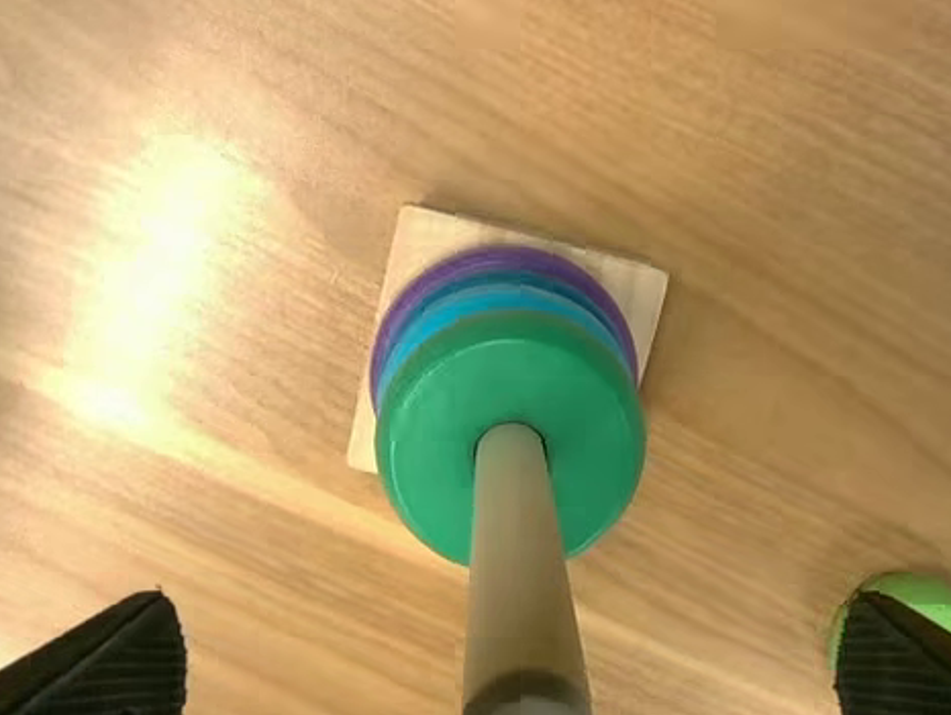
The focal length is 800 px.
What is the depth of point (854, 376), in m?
0.27
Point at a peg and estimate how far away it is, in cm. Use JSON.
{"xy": [525, 599], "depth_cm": 9.7}
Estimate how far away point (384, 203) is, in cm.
25.2
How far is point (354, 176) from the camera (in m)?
0.25
